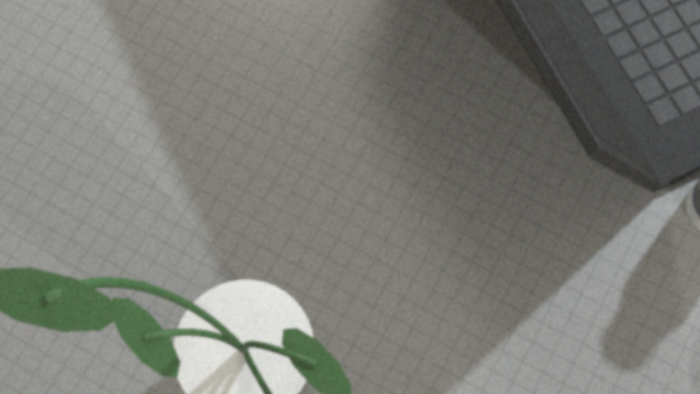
Between the surface at (313, 321) and the surface at (177, 349), how far is it (centimetres)? Answer in JSON.

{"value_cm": 11.1}

From the viewpoint of this shot, is the surface at (637, 131) under 40cm away? Answer in JSON.

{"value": false}

How far off is the surface at (529, 176) from the surface at (646, 139) (centimetres)? Answer in JSON.

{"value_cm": 8.4}

how far away is the surface at (177, 349) from the camera in this shot
(Unit: centimetres) Answer in JSON.

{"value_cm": 59.9}

